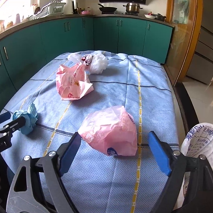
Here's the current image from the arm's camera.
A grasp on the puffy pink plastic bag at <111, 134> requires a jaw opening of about 69 mm.
